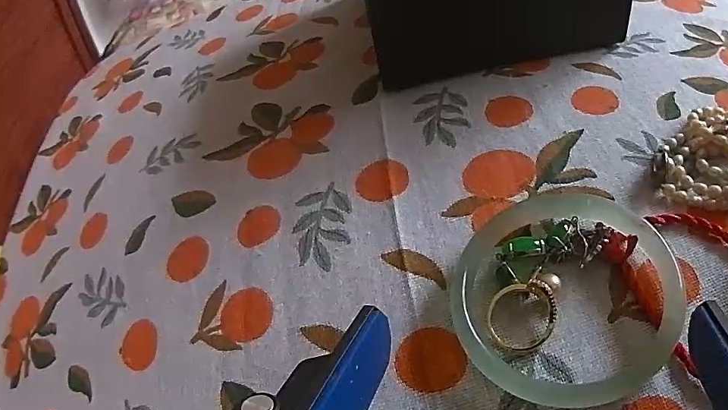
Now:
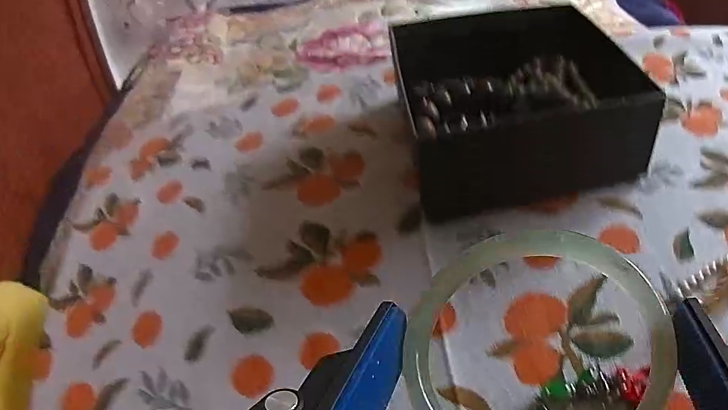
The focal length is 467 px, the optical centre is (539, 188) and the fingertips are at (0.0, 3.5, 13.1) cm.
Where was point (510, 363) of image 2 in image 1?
[467, 222]
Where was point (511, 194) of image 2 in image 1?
[476, 57]
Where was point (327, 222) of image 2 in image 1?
[280, 101]
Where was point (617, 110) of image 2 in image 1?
out of view
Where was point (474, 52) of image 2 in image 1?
out of view
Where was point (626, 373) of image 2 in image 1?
[609, 230]
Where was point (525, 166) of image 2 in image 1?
[489, 20]
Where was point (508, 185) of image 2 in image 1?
[472, 42]
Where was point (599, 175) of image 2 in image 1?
[572, 37]
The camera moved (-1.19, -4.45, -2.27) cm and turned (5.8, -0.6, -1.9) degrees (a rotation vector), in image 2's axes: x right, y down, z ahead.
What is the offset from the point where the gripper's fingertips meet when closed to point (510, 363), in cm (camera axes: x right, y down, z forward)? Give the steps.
Match in image 1: (467, 222)
Lens distortion: too large to triangulate
Depth by eye ≈ 18.2 cm
Right of the camera ≈ -1.2 cm
Down from the camera ≈ 7.2 cm
From the fingertips = (right, down, depth) - fingertips = (-1.2, 7.2, 18.2) - (0.0, 3.5, 13.1) = (-1.2, 3.7, 5.1) cm
If I closed now, would that point be between the fingertips? no
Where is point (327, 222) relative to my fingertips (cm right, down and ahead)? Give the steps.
Match in image 1: (280, 101)
Lens distortion: too large to triangulate
Depth by eye ≈ 23.1 cm
Right of the camera ≈ -11.4 cm
Down from the camera ≈ 1.8 cm
From the fingertips = (right, down, depth) - fingertips = (-11.4, 1.8, 23.1) - (0.0, 3.5, 13.1) = (-11.4, -1.7, 10.0) cm
If I closed now, would that point be between the fingertips? no
